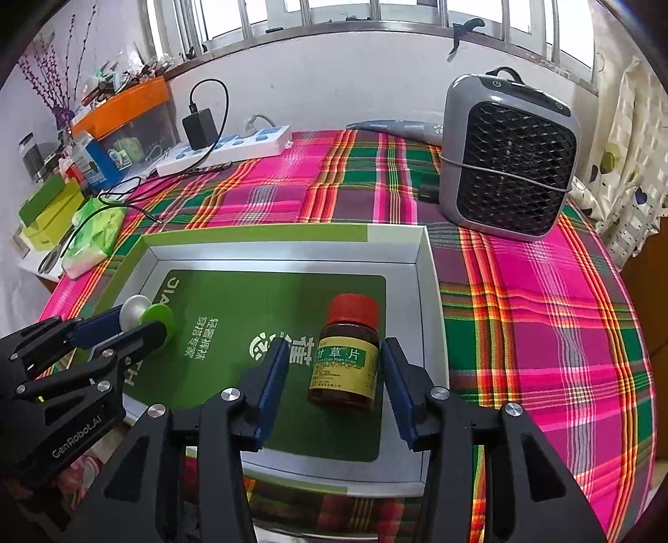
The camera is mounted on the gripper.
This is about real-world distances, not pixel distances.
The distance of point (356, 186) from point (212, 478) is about 25.0cm.
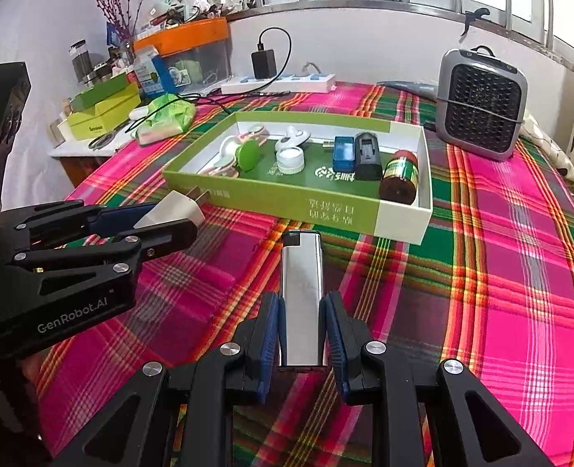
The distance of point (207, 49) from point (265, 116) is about 50.4cm.
